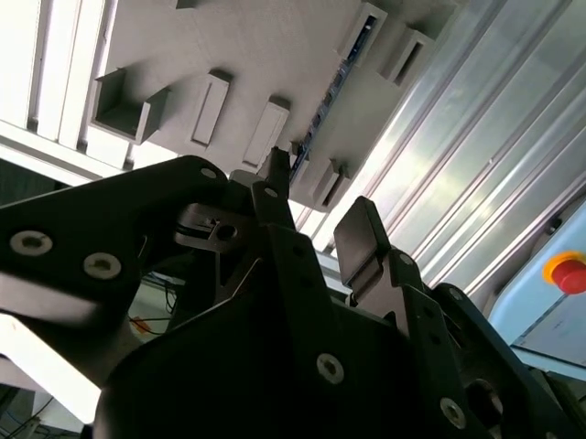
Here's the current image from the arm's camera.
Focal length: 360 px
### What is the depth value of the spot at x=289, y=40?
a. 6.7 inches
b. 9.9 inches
b.

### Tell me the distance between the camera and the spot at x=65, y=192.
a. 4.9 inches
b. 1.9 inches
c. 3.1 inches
c.

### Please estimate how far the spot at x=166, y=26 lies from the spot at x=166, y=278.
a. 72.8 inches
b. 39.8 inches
b.

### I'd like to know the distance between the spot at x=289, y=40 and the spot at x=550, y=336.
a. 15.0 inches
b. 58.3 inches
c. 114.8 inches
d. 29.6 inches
a.

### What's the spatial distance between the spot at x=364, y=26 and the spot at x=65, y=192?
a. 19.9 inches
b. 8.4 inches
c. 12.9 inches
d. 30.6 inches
b.

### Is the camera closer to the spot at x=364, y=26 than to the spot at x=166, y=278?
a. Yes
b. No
a.

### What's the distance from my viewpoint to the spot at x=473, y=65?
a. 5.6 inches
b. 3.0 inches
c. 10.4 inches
c.

